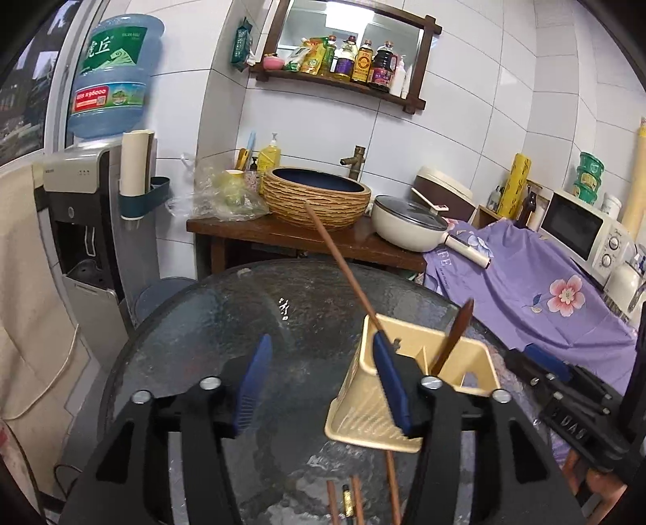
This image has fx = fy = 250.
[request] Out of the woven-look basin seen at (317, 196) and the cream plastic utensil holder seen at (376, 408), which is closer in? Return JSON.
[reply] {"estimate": "cream plastic utensil holder"}
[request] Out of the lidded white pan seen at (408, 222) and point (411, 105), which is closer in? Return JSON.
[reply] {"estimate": "lidded white pan seen at (408, 222)"}
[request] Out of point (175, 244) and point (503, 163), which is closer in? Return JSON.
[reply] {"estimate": "point (175, 244)"}
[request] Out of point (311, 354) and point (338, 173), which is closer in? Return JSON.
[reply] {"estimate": "point (311, 354)"}
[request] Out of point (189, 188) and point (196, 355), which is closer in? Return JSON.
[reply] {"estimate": "point (196, 355)"}
